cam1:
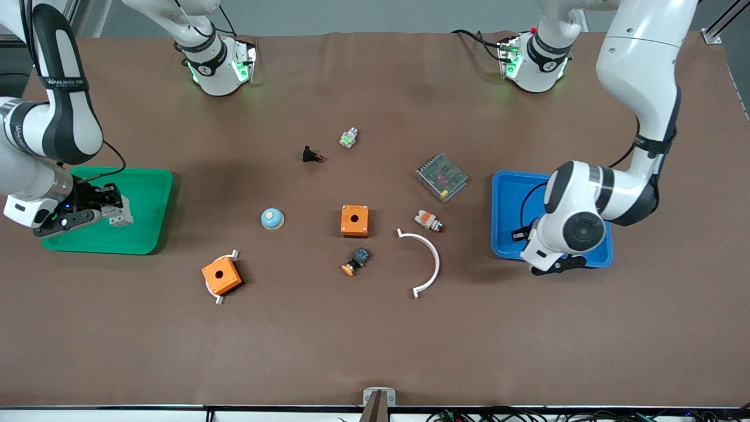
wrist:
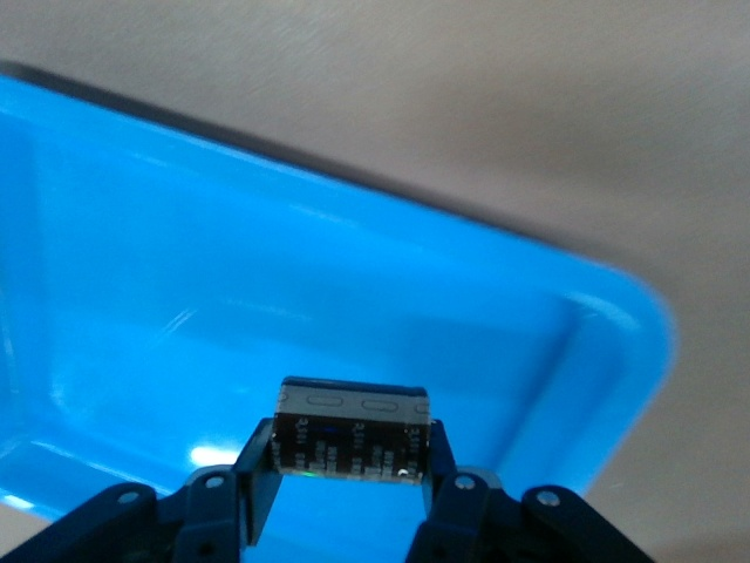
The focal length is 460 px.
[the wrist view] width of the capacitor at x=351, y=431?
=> about 2.8 cm
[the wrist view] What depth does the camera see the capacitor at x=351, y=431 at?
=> about 12.9 cm
